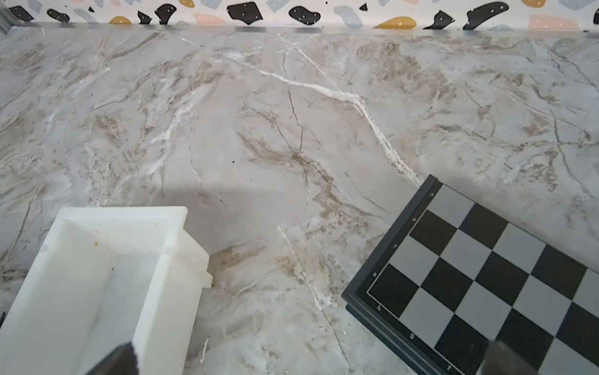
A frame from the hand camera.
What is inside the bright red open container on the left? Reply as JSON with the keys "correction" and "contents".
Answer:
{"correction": "the open container on the left is white, not red", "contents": "nothing, it looks empty"}
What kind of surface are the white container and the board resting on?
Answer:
A marble-patterned surface
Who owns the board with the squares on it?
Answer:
Can't tell from the photo
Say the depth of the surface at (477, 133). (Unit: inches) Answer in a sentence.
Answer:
It's roughly 13.8 inches from the lens.
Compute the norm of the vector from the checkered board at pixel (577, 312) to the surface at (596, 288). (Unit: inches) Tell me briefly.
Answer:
Best guess: 0.9 inches.
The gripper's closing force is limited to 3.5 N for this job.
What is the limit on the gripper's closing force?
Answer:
3.5 N
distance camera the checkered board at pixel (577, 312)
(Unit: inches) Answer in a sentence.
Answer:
The depth is 9.0 inches.
